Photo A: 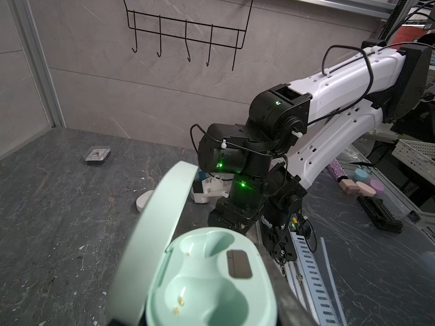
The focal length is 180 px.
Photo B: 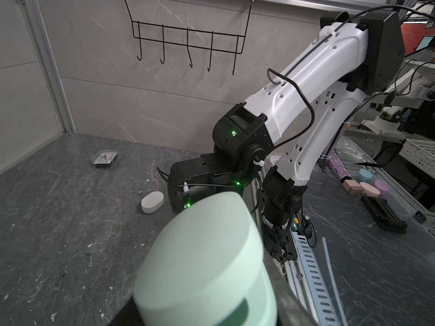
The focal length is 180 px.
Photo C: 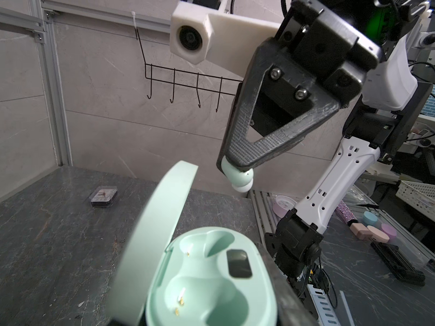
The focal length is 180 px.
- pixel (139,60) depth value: 0.561m
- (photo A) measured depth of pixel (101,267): 0.344m
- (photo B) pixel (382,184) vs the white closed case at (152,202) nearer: The white closed case at (152,202)
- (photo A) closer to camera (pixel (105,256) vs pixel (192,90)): Pixel (105,256)
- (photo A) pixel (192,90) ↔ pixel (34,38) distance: 0.502m
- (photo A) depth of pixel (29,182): 0.453m
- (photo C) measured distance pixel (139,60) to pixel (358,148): 0.630m
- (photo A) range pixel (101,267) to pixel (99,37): 0.595m
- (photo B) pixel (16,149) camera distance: 0.556m
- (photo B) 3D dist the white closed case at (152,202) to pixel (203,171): 0.264m
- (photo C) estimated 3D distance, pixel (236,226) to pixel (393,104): 0.445m
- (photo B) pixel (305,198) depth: 0.587m
